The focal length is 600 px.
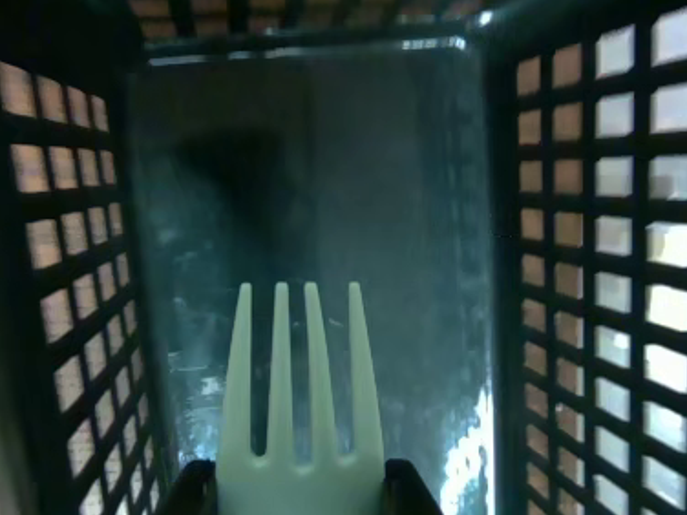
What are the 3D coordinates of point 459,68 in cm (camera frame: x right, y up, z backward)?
(3.1, 5.2, -16.9)

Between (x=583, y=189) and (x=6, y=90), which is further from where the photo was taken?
(x=583, y=189)

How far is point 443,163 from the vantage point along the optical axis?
172 mm

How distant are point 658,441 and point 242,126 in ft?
0.400

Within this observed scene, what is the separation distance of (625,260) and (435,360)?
0.067m

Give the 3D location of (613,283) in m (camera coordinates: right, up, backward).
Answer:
(0.058, -0.006, -0.134)

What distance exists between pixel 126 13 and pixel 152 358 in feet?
0.286

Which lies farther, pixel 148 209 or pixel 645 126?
pixel 148 209

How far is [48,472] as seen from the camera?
8.9 centimetres

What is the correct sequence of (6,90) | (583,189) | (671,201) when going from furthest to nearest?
(583,189) → (671,201) → (6,90)

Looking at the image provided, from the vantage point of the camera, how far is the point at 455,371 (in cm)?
18.3

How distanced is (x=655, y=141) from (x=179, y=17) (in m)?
0.102

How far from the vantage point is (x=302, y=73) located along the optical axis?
0.528 ft

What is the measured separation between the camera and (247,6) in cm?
13.1

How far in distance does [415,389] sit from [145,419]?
0.081m

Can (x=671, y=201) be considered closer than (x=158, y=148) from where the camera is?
Yes

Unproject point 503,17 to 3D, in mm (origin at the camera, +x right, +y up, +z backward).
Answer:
(39, 60, -155)

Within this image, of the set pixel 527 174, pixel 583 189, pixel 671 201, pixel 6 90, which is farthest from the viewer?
pixel 527 174

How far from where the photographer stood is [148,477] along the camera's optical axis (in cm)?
14.4

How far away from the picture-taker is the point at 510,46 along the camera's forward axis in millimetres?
159

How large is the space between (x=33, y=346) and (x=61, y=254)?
0.020 meters

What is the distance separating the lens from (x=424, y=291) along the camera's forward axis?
177mm

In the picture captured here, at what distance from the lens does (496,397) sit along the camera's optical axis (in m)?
0.185
